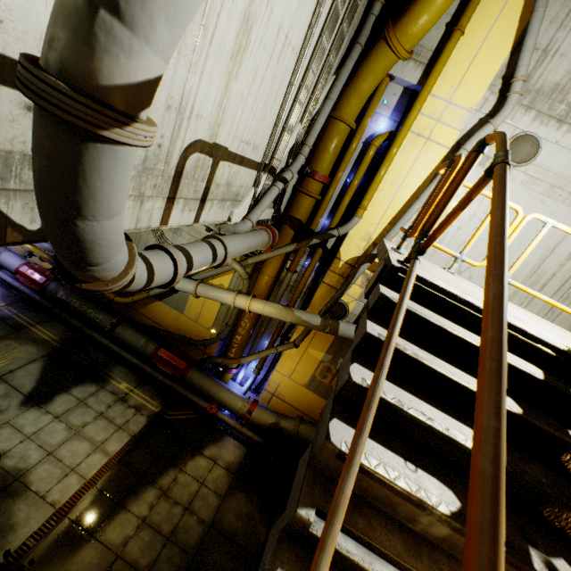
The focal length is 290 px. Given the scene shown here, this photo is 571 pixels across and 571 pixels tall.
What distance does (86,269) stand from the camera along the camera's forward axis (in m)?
2.27

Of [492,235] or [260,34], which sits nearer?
[492,235]

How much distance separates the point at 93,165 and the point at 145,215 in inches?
92.1

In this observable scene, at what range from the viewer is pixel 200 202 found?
481 centimetres

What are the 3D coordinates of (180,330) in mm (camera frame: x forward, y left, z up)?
(11852, 4352, -1870)

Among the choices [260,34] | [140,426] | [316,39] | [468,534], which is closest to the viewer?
[468,534]

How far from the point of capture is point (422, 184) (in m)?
8.11

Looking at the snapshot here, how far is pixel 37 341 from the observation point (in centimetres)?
1003

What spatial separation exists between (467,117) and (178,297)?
36.1 feet

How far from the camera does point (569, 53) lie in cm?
662

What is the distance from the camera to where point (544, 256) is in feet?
25.4

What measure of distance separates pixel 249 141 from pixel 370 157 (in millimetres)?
4534

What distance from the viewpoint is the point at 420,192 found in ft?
26.8

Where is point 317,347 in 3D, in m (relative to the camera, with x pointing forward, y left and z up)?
(10.33, -1.15, -2.24)

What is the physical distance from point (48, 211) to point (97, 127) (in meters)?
0.72

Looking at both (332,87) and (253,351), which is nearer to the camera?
(332,87)

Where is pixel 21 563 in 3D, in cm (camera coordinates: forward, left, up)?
(566, 523, -551)

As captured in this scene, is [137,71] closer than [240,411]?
Yes

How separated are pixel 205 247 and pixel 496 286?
431 centimetres

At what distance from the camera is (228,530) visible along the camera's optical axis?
761 cm

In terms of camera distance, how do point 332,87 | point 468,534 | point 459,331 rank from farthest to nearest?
point 332,87
point 459,331
point 468,534

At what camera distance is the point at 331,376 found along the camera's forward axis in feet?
34.3

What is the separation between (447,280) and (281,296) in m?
7.04
